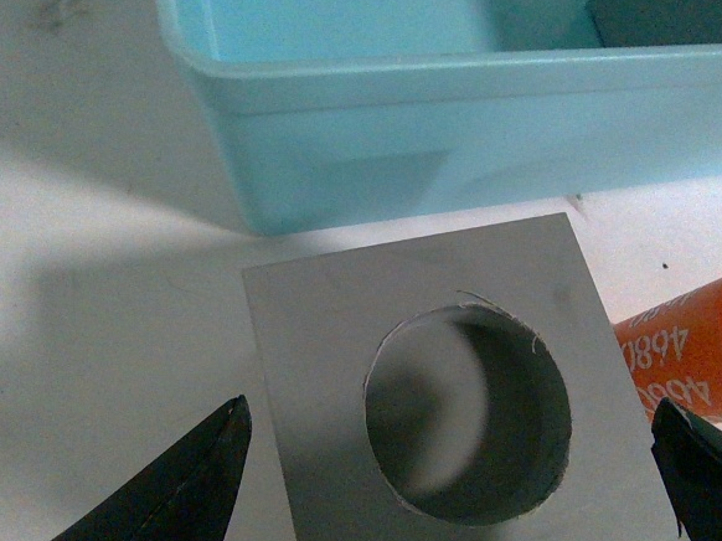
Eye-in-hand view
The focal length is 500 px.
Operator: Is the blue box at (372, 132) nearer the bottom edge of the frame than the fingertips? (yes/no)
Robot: no
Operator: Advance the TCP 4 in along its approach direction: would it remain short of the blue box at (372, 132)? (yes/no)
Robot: no
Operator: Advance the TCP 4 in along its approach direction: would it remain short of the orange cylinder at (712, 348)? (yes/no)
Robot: no
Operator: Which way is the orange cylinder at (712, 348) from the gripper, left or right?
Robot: right
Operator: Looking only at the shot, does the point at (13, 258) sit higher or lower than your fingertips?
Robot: higher
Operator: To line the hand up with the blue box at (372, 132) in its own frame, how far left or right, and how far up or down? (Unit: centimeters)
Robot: left 1.5 / up 4.1
